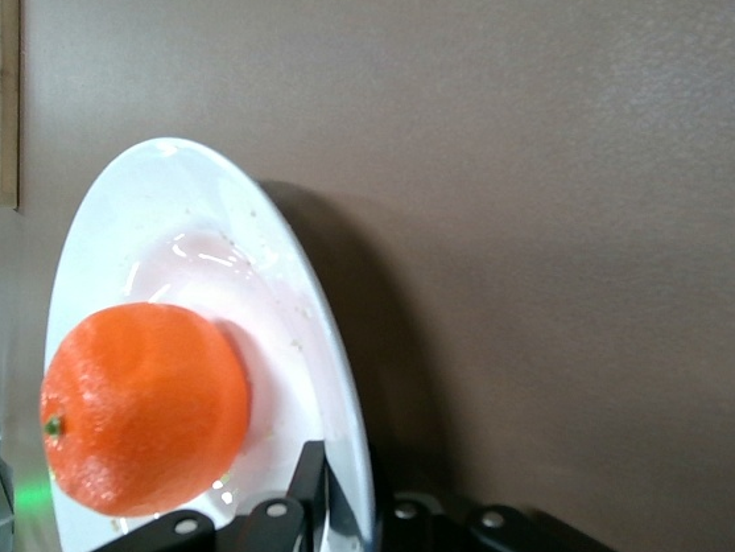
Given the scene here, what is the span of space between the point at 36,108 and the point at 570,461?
1.671ft

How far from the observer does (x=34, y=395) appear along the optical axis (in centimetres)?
48.9

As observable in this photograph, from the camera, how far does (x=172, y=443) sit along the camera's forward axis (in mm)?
163

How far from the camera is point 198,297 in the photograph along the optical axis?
20.9 centimetres

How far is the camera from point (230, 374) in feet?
0.592

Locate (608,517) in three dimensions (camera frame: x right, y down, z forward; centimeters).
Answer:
(5.2, 5.2, 10.7)

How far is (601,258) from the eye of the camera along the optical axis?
0.107 meters

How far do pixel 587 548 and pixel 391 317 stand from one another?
0.076m

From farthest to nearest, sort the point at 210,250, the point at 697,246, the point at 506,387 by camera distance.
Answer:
the point at 210,250
the point at 506,387
the point at 697,246

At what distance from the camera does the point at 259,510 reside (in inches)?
4.62

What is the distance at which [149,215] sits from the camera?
207 millimetres

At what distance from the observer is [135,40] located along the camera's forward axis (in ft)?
0.935

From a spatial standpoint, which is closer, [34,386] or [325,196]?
[325,196]

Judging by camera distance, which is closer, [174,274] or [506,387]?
[506,387]

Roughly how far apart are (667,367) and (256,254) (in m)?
0.123

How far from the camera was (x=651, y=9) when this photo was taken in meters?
0.099

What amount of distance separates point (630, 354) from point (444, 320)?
0.048m

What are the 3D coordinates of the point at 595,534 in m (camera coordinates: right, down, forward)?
(0.050, 0.057, 0.109)

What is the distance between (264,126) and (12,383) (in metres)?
0.539

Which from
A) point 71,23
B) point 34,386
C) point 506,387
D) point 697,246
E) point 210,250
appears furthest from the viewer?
point 34,386

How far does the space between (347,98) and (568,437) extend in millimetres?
117

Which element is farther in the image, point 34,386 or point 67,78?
point 34,386

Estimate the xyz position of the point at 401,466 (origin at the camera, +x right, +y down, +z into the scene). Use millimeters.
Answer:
(10, 57, 150)
